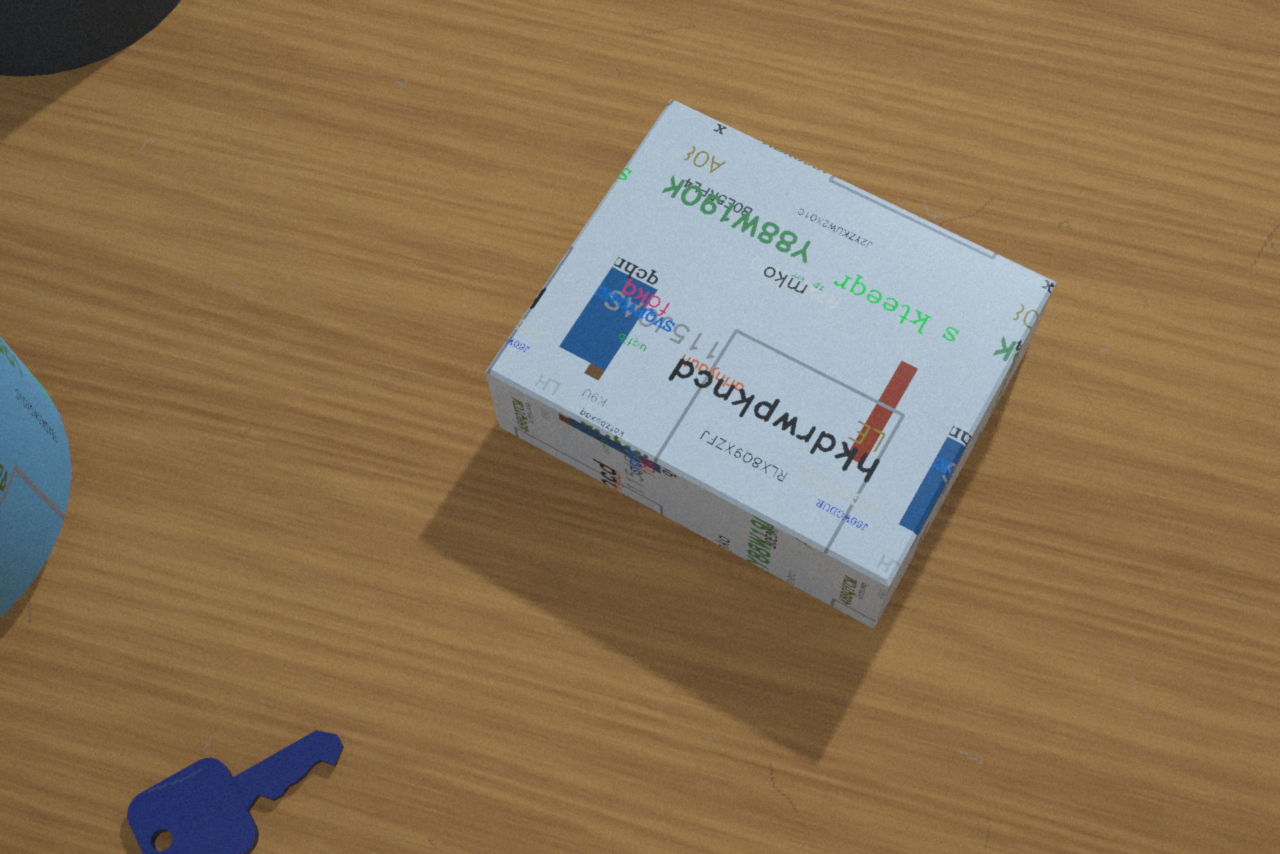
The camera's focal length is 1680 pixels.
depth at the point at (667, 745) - 0.314 meters
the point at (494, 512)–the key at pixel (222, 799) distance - 0.075 meters
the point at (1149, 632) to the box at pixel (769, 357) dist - 0.090 meters
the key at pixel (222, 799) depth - 0.310 meters
